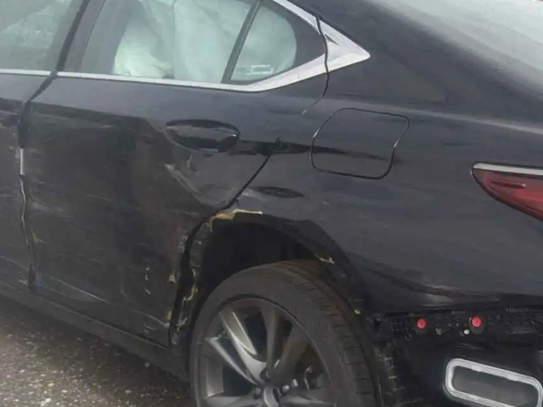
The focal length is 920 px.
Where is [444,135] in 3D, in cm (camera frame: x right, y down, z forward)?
(41, -16, 216)

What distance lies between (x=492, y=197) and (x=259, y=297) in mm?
805

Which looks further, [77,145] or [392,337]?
[77,145]

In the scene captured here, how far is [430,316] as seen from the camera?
2.12 metres

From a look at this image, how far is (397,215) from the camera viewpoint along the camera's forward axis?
7.16 feet

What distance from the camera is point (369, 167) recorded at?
2277 mm

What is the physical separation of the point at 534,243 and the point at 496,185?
6.4 inches

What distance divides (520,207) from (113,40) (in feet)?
5.80

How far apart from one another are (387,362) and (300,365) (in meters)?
0.37

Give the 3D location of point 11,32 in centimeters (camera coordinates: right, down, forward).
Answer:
(-101, -67, 376)

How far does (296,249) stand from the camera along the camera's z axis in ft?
8.44

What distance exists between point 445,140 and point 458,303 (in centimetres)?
39

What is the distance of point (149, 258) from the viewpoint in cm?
295

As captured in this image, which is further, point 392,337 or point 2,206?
point 2,206

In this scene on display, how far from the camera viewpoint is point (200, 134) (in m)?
2.74

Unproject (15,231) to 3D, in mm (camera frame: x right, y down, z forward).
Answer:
(-939, 104, 3508)

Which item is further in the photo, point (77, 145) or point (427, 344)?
point (77, 145)

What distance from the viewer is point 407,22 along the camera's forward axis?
247cm

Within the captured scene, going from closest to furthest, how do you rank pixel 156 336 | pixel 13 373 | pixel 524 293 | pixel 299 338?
pixel 524 293
pixel 299 338
pixel 156 336
pixel 13 373

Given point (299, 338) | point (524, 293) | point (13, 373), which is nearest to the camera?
point (524, 293)

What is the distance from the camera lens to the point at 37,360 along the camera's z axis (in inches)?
149

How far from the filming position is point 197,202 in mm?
2723

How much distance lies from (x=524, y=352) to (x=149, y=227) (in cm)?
135
